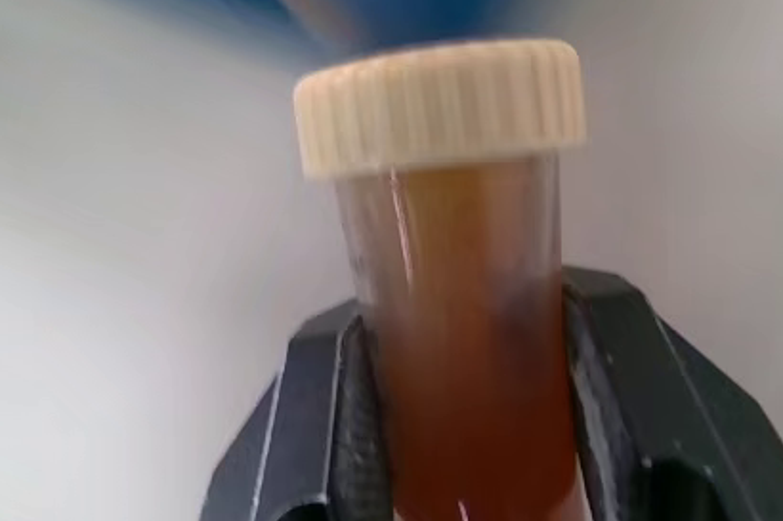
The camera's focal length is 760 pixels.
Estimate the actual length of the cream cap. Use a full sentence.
Taking its longest dimension, the cream cap measures about 3.1 cm.
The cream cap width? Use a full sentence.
The physical width of the cream cap comes out to 1.2 cm.
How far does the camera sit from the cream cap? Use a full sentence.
The estimated depth of the cream cap from the camera is 7.5 cm.
